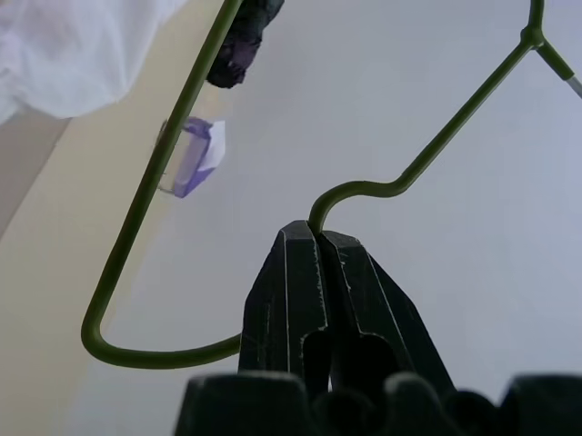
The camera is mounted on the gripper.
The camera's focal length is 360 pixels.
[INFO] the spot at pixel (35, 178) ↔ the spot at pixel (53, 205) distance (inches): 1.9
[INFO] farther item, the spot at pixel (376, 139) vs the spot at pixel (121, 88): spot at pixel (376, 139)
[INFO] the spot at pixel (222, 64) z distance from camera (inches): 18.1
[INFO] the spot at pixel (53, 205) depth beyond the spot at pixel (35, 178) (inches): 1.7
